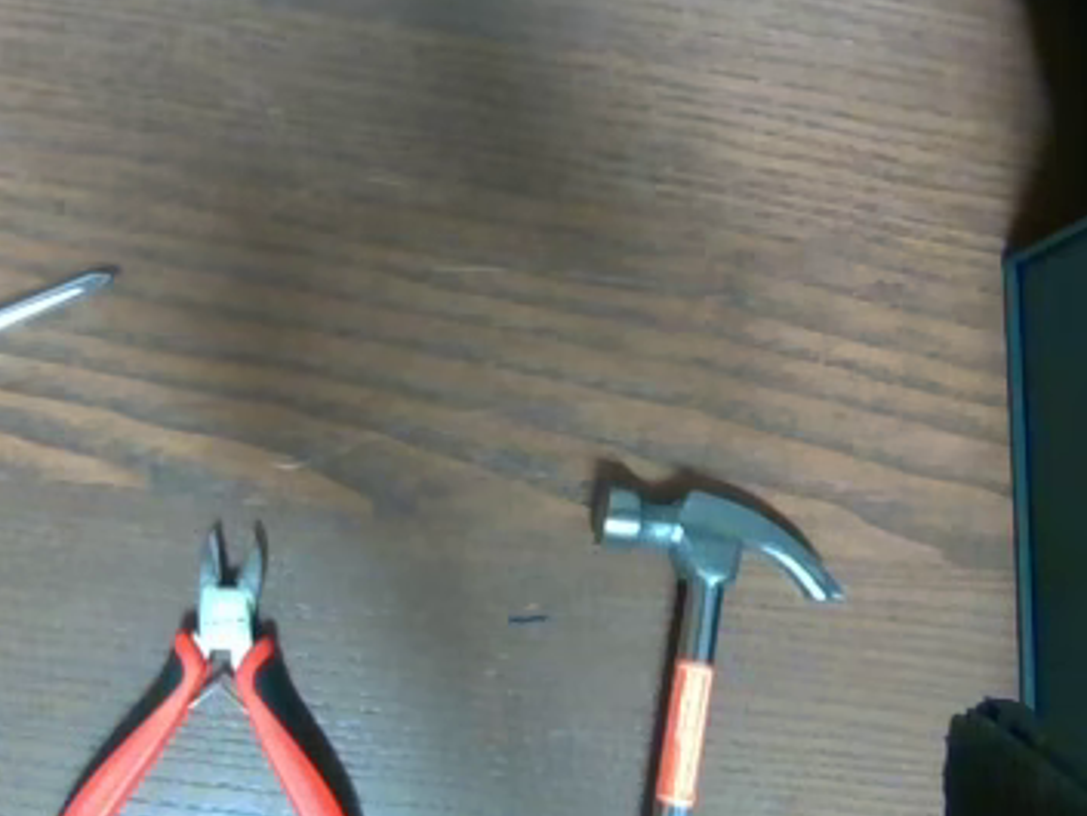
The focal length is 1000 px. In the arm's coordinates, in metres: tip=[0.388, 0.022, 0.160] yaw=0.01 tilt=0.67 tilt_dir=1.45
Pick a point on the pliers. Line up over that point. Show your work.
Pliers: pixel (223, 645)
Where the gripper would land: (390, 658)
Error right in the image: about -0.042 m
Error up in the image: about 0.003 m
Image right, in the arm's axes = (cos(yaw), sin(yaw)) = (cos(0.01), sin(0.01)) = (1.000, 0.010)
Image up, in the arm's axes = (-sin(yaw), cos(yaw)) = (-0.010, 1.000)
Move = error right * image right + error up * image up = -0.042 * (1.000, 0.010) + 0.003 * (-0.010, 1.000) = (-0.042, 0.003) m
Goal = tip + move = (0.388, 0.022) + (-0.042, 0.003) = (0.346, 0.025) m
Distance to move = sqrt((-0.042)^2 + 0.003^2) = 0.042 m
Lined up before the move (within 0.02 m)? 0.042 >= 0.02, so no
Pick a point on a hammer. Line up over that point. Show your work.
Hammer: pixel (709, 528)
Where the gripper would land: (390, 658)
Error right in the image: about 0.083 m
Error up in the image: about 0.034 m
Image right, in the arm's axes = (cos(yaw), sin(yaw)) = (cos(0.01), sin(0.01)) = (1.000, 0.010)
Image up, in the arm's axes = (-sin(yaw), cos(yaw)) = (-0.010, 1.000)
Move = error right * image right + error up * image up = 0.083 * (1.000, 0.010) + 0.034 * (-0.010, 1.000) = (0.083, 0.035) m
Goal = tip + move = (0.388, 0.022) + (0.083, 0.035) = (0.471, 0.057) m
Distance to move = sqrt(0.083^2 + 0.035^2) = 0.090 m
Lined up before the move (within 0.02 m)? 0.090 >= 0.02, so no
